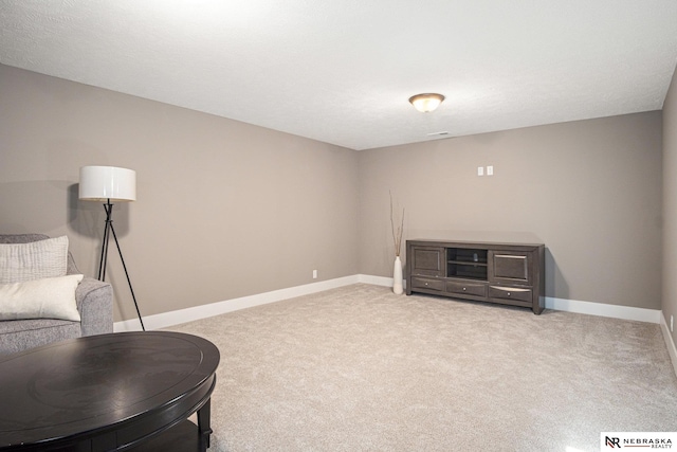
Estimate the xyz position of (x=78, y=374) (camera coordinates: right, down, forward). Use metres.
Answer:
(-1.02, 0.58, 1.51)

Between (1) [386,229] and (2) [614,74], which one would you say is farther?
(1) [386,229]

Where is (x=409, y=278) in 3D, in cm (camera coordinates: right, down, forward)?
(99, 73, 534)

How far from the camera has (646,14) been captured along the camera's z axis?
2.17m

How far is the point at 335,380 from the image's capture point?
259cm

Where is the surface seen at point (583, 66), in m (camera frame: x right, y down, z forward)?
(1.85, -1.21, 2.92)

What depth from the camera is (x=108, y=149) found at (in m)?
3.53

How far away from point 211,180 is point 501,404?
139 inches

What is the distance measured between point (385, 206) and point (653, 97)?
3475 mm

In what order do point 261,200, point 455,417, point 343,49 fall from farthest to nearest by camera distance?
point 261,200
point 343,49
point 455,417

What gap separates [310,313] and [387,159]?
291cm

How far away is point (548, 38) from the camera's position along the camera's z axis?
248cm

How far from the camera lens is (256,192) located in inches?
190

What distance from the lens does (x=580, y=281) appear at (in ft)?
14.7

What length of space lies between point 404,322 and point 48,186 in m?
3.45

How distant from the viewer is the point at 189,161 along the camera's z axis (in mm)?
4133

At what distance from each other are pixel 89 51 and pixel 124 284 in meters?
2.01

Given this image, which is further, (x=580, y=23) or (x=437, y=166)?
(x=437, y=166)

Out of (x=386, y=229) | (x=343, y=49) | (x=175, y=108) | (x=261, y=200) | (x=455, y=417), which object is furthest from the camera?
(x=386, y=229)

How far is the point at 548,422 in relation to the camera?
204cm

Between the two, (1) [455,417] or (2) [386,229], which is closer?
(1) [455,417]

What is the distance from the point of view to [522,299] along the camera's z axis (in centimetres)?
440

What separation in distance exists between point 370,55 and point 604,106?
9.00 feet
